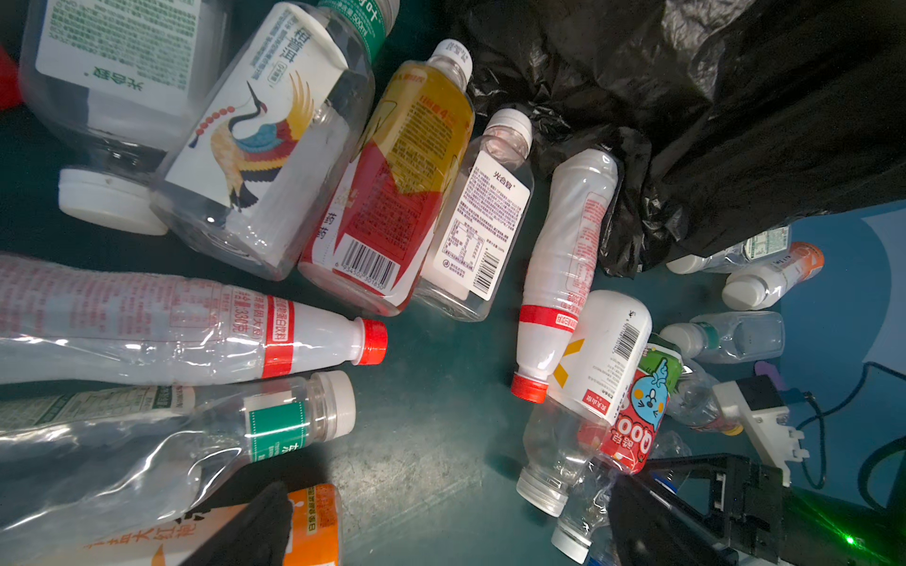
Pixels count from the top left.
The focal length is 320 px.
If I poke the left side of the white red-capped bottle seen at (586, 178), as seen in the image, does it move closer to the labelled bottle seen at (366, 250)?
no

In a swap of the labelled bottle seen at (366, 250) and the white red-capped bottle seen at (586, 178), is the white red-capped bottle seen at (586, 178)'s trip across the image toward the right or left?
left

